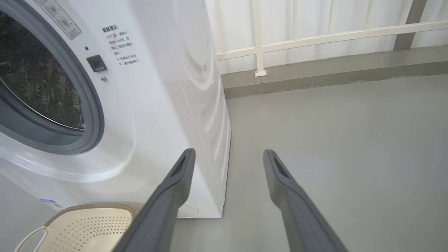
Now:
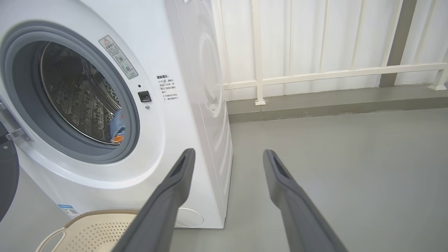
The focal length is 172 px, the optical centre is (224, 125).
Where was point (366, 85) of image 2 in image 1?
[380, 49]
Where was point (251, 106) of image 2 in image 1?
[250, 78]
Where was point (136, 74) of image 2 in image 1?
[78, 31]
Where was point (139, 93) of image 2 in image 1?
[88, 59]
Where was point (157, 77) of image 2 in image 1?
[103, 29]
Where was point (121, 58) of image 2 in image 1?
[53, 9]
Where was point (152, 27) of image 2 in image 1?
out of view
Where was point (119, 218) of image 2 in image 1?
[105, 212]
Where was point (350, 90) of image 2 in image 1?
[362, 54]
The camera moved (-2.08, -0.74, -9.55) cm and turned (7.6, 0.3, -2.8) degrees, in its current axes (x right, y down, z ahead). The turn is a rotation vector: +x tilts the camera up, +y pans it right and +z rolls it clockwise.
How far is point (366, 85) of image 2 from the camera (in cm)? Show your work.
Same point in image 1: (380, 49)
Lens distortion: too large to triangulate
Depth by eye ≈ 115.3 cm
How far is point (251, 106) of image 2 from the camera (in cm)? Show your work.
Same point in image 1: (250, 78)
Lens distortion: small
With the camera's turn undone = (250, 78) rotated by (-7.6, -0.3, 2.8) degrees = (250, 103)
Shift in y = 103 - 106 = -3 px, too small to triangulate
Depth by eye ≈ 116.4 cm
